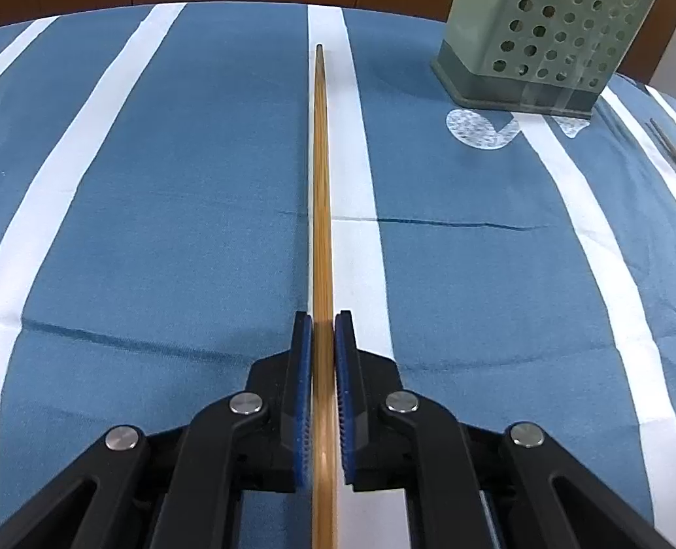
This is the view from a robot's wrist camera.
- Less than 14 inches from the camera: is that where the spot at (448, 231) is? Reply YES or NO.
- YES
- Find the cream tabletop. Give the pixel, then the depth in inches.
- not found
- At which pixel can you see a perforated green utensil holder, and how far away, in inches?
- (554, 21), 7 inches
